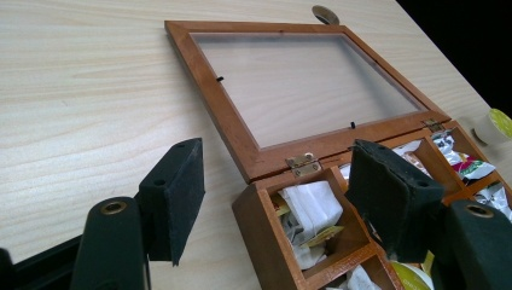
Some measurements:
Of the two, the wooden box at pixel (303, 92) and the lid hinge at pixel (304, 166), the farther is the wooden box.
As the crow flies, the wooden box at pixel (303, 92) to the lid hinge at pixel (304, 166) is fourteen centimetres.
